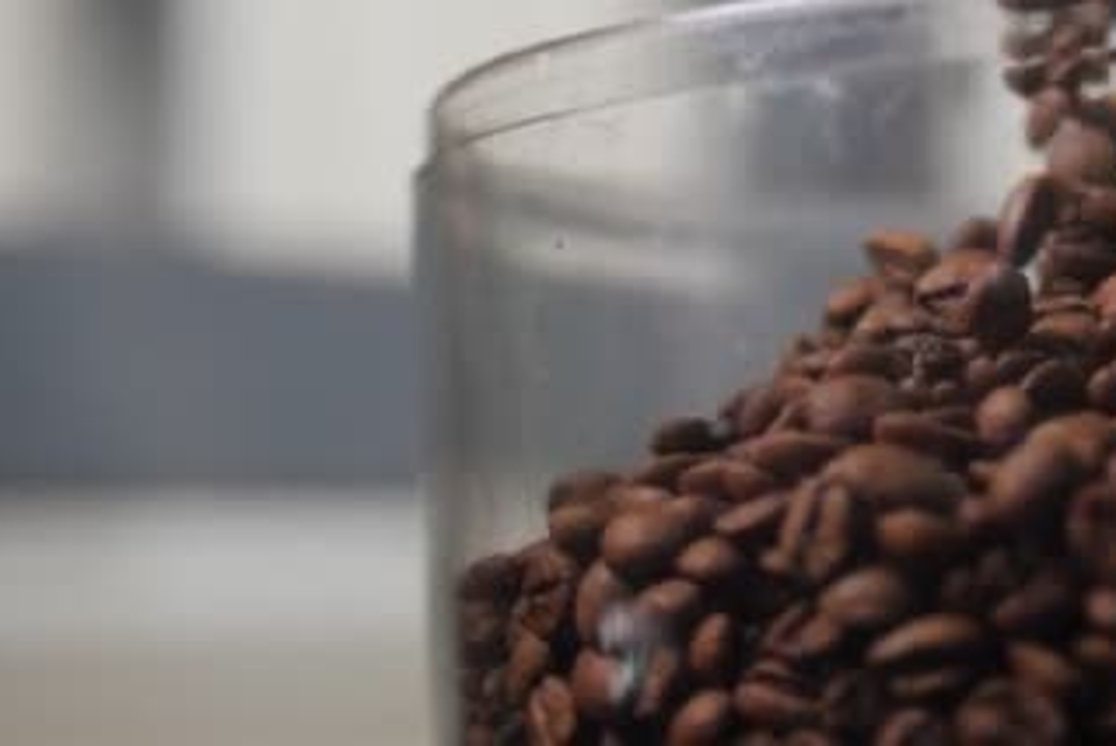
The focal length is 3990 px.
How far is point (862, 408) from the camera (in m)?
0.358
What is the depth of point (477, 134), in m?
0.400
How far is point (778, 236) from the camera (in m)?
0.416
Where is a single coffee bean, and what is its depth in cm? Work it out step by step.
Position in the image: (893, 478)
Opposite edges: (830, 464), (960, 492)
Apparent size = √((960 - 830)² + (492 - 464)²) = 133 px
True size ≈ 1.2 cm
Distance from the camera = focal length · true size / apparent size = 3990 · 1.2 / 133 = 36.0 cm
